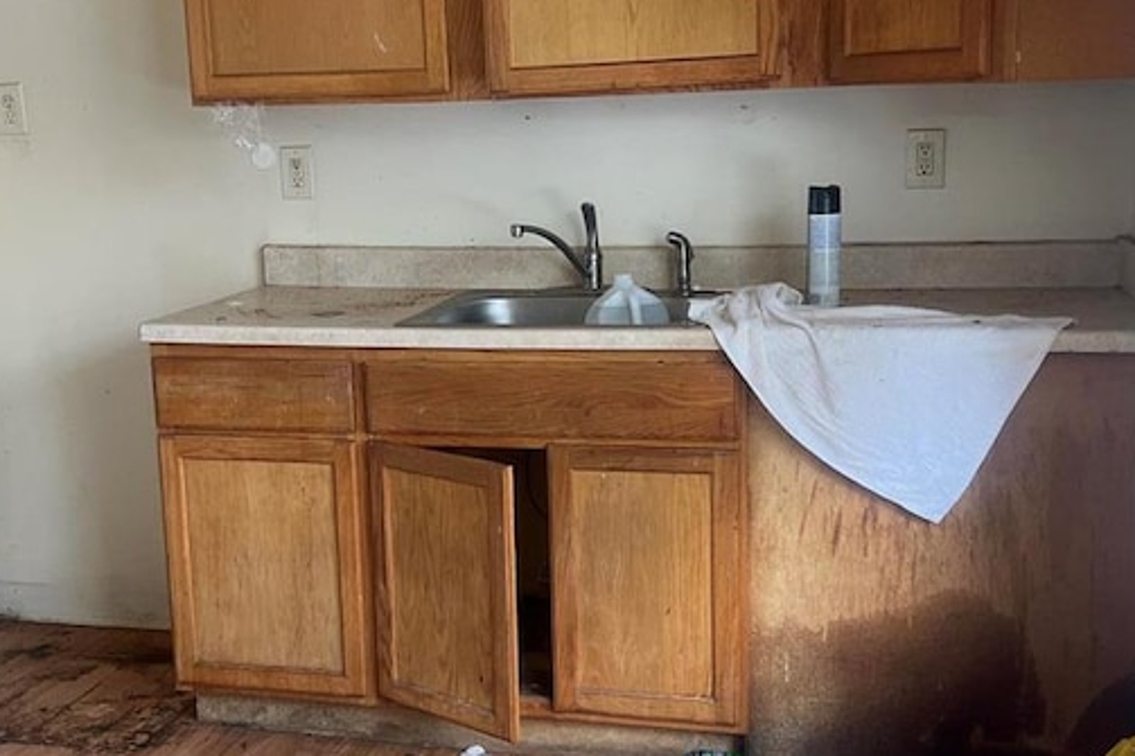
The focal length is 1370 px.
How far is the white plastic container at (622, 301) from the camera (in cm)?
279.1
